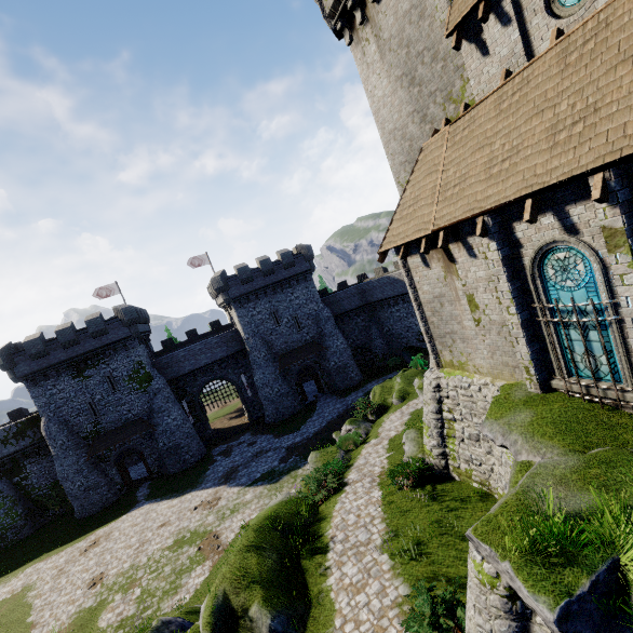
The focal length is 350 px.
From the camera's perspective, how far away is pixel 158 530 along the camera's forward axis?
24379 mm

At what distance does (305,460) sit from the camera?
2658cm

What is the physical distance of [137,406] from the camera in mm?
34135

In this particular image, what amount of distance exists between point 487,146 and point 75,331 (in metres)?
35.7

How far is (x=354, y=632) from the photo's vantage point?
32.7ft

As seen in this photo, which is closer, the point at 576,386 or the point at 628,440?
the point at 628,440

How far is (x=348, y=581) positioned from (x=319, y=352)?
29.4 meters

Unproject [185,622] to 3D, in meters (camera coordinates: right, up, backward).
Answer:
(-5.06, -11.80, -13.09)

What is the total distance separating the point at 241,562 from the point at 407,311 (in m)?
32.8

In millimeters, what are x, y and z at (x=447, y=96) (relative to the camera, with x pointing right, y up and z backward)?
(5001, 8370, -13347)

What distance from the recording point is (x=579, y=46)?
789cm

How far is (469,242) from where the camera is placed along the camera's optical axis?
1112 cm

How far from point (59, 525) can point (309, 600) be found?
32.5 m

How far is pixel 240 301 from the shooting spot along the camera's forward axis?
37.4m

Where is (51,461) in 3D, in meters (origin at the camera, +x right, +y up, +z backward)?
(-26.51, -14.55, -34.20)

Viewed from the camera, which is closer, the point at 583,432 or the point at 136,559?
the point at 583,432

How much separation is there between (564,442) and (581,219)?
5255mm

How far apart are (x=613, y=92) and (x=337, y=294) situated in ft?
119

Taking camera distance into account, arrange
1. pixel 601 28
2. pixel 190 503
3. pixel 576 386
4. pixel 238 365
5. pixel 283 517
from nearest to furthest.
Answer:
pixel 601 28 < pixel 576 386 < pixel 283 517 < pixel 190 503 < pixel 238 365

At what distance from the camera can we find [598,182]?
22.8 ft

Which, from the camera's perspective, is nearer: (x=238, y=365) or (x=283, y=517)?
(x=283, y=517)

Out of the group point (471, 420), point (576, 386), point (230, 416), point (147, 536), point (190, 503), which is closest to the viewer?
point (576, 386)

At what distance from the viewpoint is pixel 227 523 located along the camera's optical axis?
22.3 m
